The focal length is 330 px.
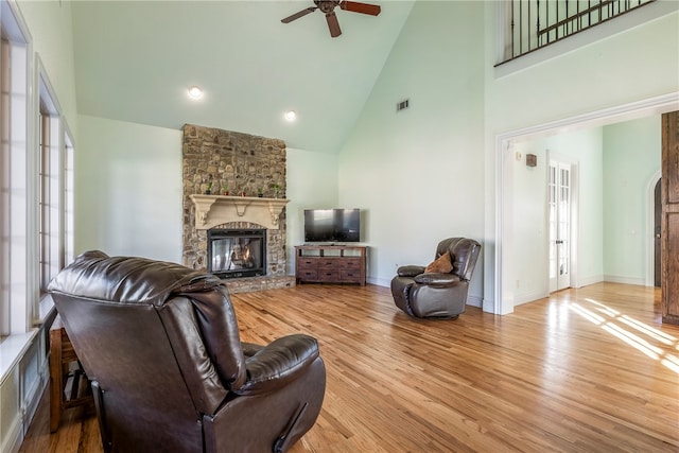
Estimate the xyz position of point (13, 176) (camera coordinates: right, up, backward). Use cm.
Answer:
(-180, 28, -182)

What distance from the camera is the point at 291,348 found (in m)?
1.58

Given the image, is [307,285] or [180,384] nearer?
[180,384]

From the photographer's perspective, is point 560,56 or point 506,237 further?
point 506,237

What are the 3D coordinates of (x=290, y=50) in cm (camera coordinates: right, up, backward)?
(-81, 288, -539)

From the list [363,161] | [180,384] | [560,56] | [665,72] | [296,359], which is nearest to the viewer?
[180,384]

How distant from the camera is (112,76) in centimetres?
486

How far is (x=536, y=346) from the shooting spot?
3197 millimetres

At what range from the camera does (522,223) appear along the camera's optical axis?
4.87 meters

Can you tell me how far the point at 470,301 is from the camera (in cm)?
483

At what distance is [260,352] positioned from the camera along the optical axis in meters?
1.53

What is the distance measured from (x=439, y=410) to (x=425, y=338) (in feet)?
4.39

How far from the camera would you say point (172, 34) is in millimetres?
4617

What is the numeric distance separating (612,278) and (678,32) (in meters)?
5.46

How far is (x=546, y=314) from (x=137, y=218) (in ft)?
20.8

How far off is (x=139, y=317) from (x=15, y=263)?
1351 mm

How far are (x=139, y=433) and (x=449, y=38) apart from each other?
5.78 metres

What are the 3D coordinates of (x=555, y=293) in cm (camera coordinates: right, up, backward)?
(373, -116, -570)

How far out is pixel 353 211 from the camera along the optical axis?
6.70m

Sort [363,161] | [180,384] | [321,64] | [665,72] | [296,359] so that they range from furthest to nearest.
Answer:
[363,161]
[321,64]
[665,72]
[296,359]
[180,384]

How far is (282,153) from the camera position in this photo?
22.9ft

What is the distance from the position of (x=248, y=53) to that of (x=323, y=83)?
57.7 inches

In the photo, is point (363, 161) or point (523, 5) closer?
point (523, 5)
